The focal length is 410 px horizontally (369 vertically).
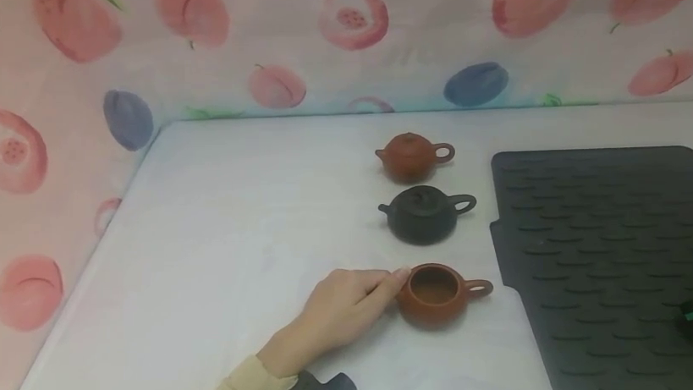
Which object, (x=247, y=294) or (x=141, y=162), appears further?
(x=141, y=162)

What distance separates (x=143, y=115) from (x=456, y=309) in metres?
0.613

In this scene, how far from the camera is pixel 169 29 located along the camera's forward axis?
616mm

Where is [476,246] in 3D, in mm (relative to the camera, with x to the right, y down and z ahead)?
(172, 75, 520)

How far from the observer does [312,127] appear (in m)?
0.743

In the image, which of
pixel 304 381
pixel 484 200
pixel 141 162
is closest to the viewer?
pixel 304 381

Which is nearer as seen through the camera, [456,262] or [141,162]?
[456,262]

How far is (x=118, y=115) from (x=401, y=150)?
442 millimetres

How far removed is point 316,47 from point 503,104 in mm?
339

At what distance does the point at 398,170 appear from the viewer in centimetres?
61.0

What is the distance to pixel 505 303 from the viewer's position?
1.499 feet

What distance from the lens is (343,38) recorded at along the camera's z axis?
2.003 feet

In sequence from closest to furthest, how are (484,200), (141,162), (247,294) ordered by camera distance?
(247,294)
(484,200)
(141,162)

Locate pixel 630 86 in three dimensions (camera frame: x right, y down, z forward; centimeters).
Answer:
(46.4, -19.5, 66.0)

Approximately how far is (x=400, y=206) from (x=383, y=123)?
0.845 ft

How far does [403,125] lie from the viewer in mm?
725

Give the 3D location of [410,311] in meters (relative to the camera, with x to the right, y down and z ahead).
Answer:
(0.072, 0.145, 0.440)

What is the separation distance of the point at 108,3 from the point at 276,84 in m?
0.243

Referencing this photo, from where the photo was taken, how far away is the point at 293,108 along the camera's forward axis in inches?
29.21

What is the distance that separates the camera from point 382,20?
0.584 m

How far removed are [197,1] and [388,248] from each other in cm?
44.6

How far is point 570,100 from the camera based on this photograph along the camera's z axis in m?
0.698

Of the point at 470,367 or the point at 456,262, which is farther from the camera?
the point at 456,262
